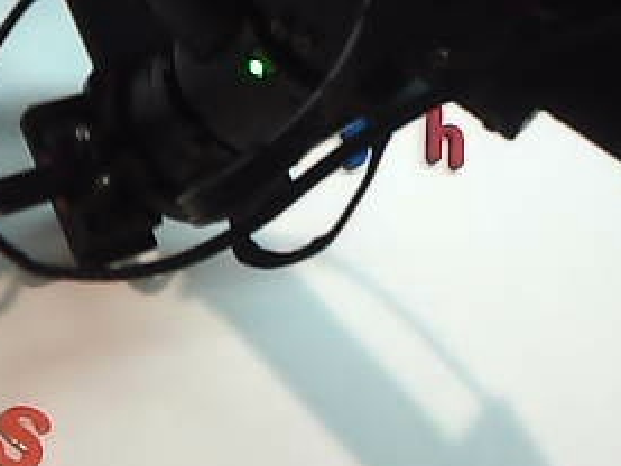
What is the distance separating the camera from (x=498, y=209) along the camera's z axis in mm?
528

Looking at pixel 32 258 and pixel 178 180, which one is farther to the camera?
pixel 32 258

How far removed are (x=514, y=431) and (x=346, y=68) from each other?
1.052 ft

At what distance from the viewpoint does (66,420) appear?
40.2 centimetres

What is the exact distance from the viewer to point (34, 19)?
0.440m

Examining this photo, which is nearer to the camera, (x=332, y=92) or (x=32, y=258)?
(x=332, y=92)

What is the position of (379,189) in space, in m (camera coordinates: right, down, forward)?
(0.034, -0.022, 0.498)

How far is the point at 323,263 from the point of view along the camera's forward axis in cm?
47.2

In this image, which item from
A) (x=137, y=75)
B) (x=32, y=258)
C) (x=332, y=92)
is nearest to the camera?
(x=332, y=92)

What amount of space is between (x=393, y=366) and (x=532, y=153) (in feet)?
0.499

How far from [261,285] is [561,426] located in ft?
0.560

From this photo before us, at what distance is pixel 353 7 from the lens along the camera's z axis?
0.203 m

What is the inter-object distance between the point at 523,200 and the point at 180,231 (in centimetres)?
19.4

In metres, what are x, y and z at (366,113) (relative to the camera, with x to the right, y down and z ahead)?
(0.013, -0.029, 0.242)

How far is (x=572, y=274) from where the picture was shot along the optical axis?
53.8 cm

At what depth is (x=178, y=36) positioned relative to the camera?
0.260 m

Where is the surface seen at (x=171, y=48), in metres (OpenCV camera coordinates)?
(-0.040, -0.054, 0.293)

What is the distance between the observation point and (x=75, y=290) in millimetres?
416

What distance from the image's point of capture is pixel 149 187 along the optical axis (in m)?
0.328

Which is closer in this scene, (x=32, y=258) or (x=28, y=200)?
(x=28, y=200)

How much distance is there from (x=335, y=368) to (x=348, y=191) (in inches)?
3.39

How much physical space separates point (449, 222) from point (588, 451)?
0.431 ft

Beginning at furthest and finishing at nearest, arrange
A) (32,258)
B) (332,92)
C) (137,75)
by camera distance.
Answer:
1. (32,258)
2. (137,75)
3. (332,92)
